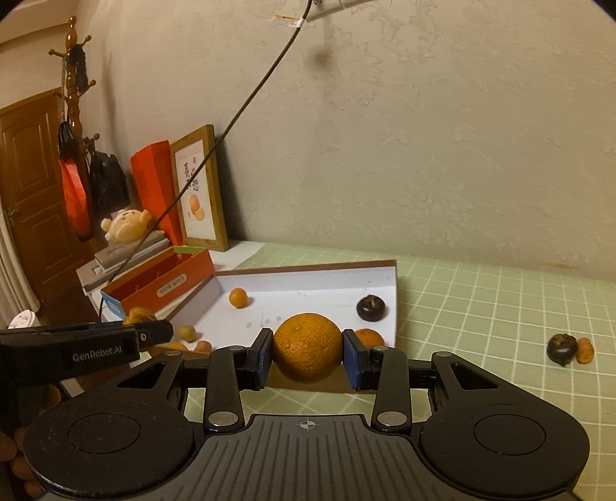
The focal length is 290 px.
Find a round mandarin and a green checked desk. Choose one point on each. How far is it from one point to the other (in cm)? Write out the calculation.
Round mandarin: pixel (307, 347), depth: about 11.6 cm
Green checked desk: pixel (481, 308), depth: about 33.1 cm
Offset in the image plane: about 23.0 cm
Depth offset = 33.1 - 11.6 = 21.5 cm
Straight-line distance = sqrt(offset in the image plane^2 + depth offset^2) = sqrt(23.0^2 + 21.5^2) = 31.5 cm
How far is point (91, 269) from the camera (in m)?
0.820
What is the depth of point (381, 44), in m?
0.365
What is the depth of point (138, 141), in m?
0.986
